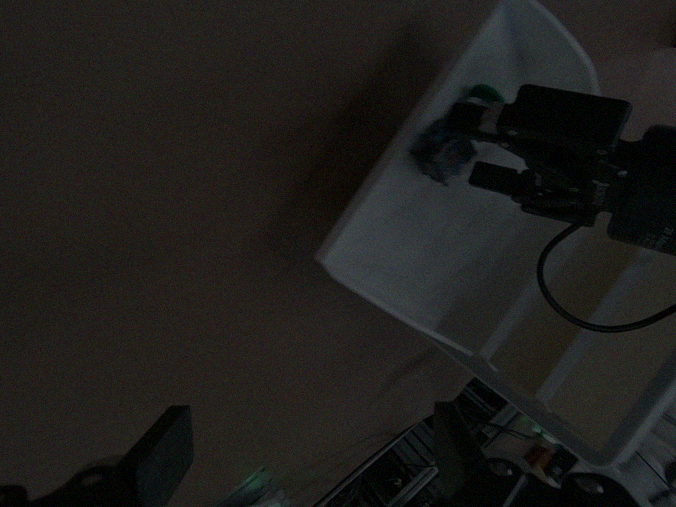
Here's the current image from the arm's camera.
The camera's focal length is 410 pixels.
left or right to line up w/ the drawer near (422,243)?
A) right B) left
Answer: A
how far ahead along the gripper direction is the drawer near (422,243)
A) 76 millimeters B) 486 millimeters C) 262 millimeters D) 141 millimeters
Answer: C
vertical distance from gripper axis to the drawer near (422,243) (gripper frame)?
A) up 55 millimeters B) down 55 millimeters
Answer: A
